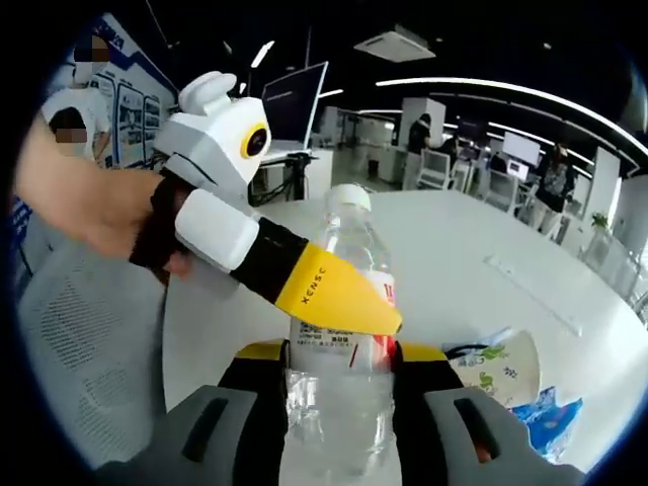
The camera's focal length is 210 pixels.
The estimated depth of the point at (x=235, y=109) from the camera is 9.4 cm.
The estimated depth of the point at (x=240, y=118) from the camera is 10.0 cm.
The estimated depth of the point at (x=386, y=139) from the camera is 423.9 cm.
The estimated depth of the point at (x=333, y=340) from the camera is 8.5 cm.
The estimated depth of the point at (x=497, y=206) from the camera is 206.9 cm.
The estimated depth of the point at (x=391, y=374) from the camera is 8.2 cm.
